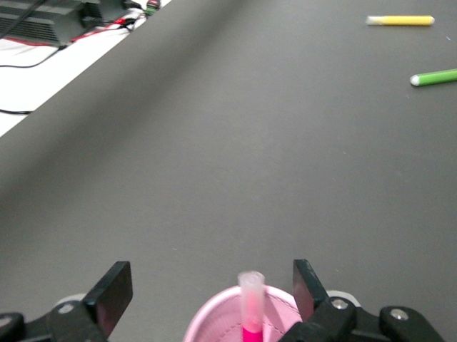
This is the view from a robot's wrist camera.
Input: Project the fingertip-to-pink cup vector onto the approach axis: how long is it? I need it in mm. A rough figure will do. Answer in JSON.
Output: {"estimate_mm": 17}
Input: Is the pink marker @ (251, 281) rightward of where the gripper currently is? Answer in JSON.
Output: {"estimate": true}
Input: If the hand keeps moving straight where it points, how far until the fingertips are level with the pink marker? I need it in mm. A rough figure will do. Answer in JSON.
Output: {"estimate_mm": 22}
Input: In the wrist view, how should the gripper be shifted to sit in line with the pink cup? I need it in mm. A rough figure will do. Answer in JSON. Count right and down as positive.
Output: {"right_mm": 1, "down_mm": 40}
